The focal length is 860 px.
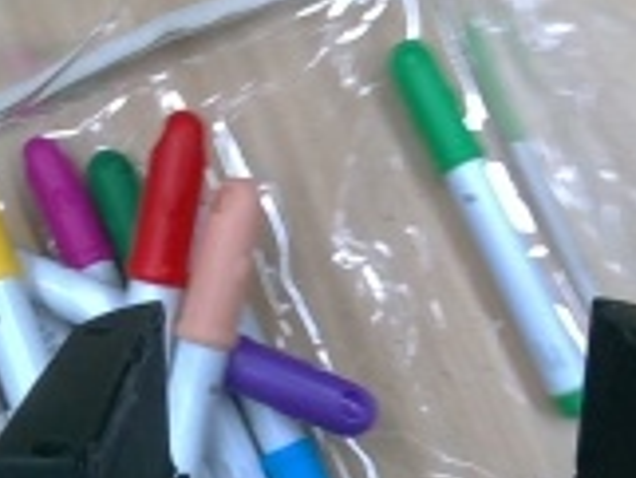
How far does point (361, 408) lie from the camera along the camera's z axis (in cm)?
24.7

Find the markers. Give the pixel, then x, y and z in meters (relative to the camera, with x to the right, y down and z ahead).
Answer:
[199,321], at (-0.032, 0.023, 0.232)

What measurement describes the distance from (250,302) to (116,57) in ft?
0.305

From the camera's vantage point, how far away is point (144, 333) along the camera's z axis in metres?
0.094

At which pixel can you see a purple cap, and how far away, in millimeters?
(306, 389), 246 millimeters

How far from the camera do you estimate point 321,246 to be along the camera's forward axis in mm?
286

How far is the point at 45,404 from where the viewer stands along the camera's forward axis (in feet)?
0.256

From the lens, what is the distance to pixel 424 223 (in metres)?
0.290

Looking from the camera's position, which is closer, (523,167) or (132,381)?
(132,381)

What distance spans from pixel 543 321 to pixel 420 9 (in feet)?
0.385

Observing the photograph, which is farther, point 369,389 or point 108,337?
point 369,389

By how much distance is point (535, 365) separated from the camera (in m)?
0.280

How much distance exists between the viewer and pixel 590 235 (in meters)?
0.294

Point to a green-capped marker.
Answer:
[432, 108]

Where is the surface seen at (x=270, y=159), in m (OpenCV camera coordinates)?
(-0.016, -0.026, 0.291)

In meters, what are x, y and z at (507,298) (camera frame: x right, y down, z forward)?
(0.061, 0.019, 0.278)

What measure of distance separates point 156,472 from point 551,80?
0.250 m

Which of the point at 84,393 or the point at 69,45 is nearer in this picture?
the point at 84,393

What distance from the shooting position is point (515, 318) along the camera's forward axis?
0.912ft

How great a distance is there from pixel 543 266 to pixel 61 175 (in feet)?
0.524
